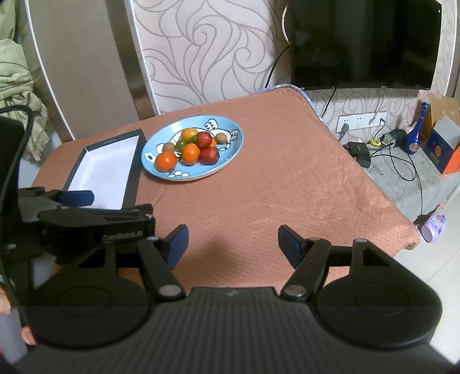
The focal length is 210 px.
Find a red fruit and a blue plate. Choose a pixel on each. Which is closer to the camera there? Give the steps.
Red fruit: pixel (210, 155), depth ≈ 37.1 cm
Blue plate: pixel (213, 124), depth ≈ 47.1 cm
Compare the depths: 37.1 < 47.1
Answer: red fruit
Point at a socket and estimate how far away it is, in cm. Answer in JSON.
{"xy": [356, 121], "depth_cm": 89.7}
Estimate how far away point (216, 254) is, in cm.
26.2
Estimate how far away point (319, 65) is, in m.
0.603
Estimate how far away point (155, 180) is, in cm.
37.9
